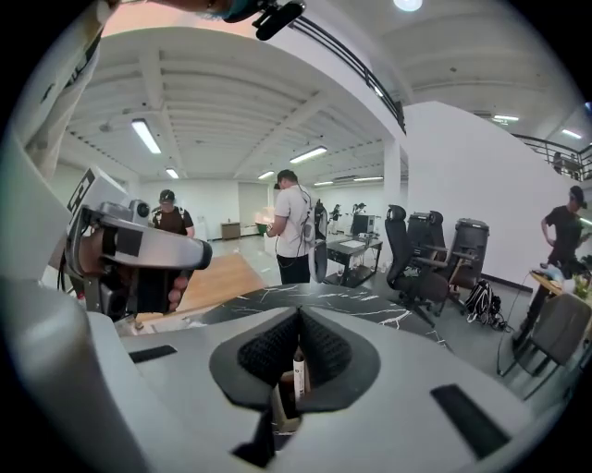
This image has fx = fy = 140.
> Along the viewing direction, how far away is point (x=323, y=304)?
It's about 49 centimeters away.
> What's the as-the-crow-flies distance from point (x=351, y=284) to point (x=317, y=152)?
That's roughly 273 centimeters.
> How far do you reckon point (x=348, y=309) is from point (x=265, y=202)?
Around 600 centimeters.
> Identify the one closer to the camera: point (x=375, y=163) or point (x=396, y=151).
Point (x=396, y=151) sits closer.
> What is the distance between the camera and point (x=317, y=152)?
About 281 centimeters.
> When you look at this picture and think about how far things are from the camera, which would you say is nearer, point (x=351, y=284) or point (x=348, y=309)?
Should be point (x=348, y=309).
> i need the depth for point (x=265, y=202)
It's about 593 centimeters away.
> Estimate the true distance between point (x=396, y=151) and point (x=323, y=304).
Approximately 299 centimeters.
